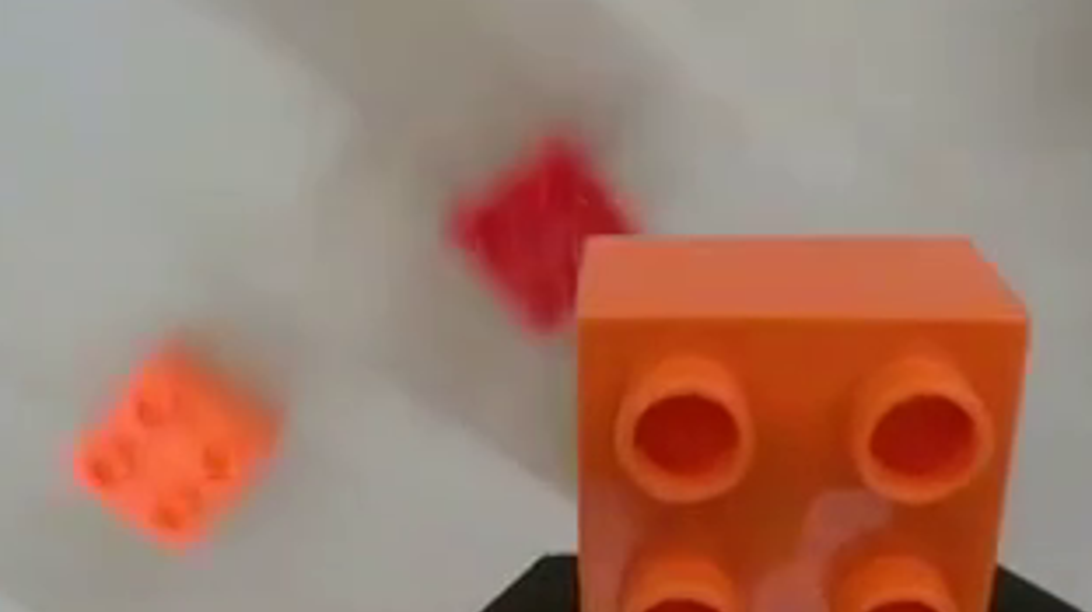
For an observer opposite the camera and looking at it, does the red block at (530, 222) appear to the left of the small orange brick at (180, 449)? yes
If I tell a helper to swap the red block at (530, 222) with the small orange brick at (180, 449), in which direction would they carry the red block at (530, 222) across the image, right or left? left
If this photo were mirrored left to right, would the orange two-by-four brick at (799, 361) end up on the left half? yes
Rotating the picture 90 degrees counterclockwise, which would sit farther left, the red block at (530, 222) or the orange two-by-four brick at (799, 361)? the red block
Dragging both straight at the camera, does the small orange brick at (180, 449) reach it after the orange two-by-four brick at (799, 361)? yes
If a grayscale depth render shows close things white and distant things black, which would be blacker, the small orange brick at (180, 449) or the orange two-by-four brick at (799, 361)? the small orange brick
